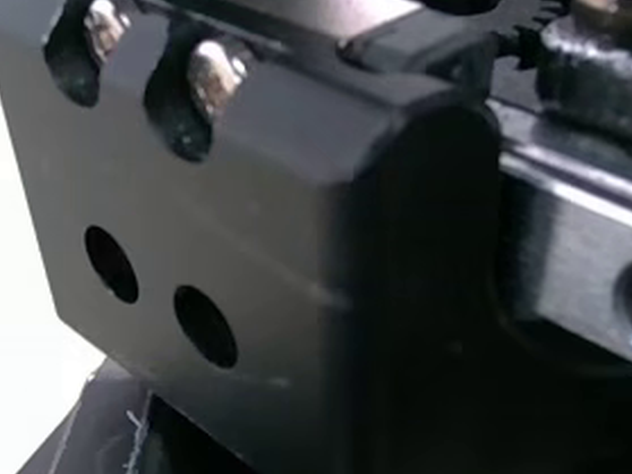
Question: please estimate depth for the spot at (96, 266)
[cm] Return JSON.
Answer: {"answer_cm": 6.5}

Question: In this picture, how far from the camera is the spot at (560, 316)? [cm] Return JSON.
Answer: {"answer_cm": 5.4}

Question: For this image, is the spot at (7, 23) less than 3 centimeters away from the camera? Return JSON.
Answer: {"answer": false}

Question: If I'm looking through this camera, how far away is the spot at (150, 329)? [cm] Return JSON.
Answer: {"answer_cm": 6.3}

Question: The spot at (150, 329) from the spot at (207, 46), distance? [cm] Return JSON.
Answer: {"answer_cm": 2.1}

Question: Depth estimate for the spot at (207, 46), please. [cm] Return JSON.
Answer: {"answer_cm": 5.5}

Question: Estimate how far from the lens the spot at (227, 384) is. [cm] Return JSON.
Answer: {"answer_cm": 5.9}

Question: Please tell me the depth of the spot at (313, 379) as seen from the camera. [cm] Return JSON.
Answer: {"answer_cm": 5.3}

